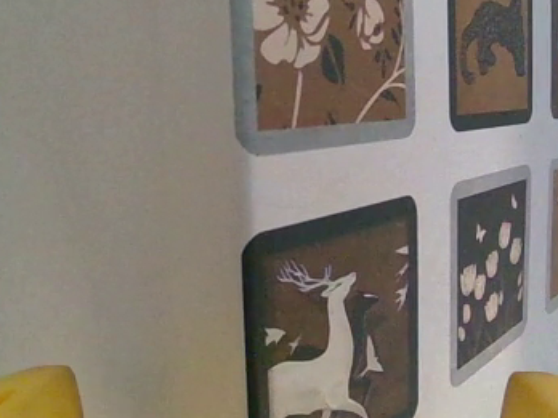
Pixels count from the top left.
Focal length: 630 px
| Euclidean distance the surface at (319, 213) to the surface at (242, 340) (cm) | 2 |
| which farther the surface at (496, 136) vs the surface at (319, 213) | surface at (496, 136) |
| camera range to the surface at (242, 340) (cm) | 8 |
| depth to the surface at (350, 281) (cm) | 10 |
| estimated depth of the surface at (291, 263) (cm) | 9 |
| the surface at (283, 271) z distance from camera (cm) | 8 |
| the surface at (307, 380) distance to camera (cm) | 9 |
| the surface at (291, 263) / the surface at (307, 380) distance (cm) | 2 |
